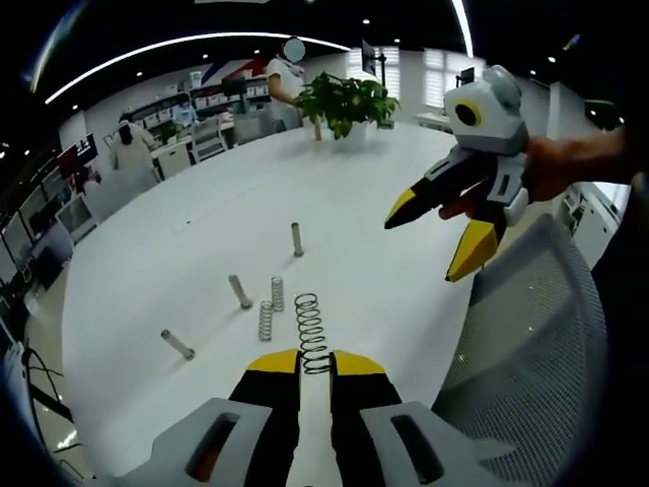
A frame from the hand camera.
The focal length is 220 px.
**How far is the spot at pixel [439, 103] beyond the spot at pixel [434, 116] as seen from the camera? Round it. Use a full sentence.**
How much farther the spot at pixel [439, 103] is than the spot at pixel [434, 116] from the camera: 32 inches.

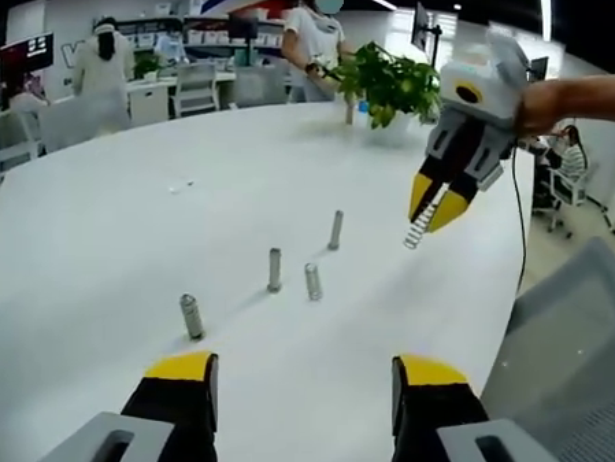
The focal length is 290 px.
**How far is the spot at pixel [534, 317] beyond the spot at pixel [222, 435] as seen from the camera? Round it. Use a full sentence.**
How much farther the spot at pixel [534, 317] is than the spot at pixel [222, 435] from the camera: 5 inches.

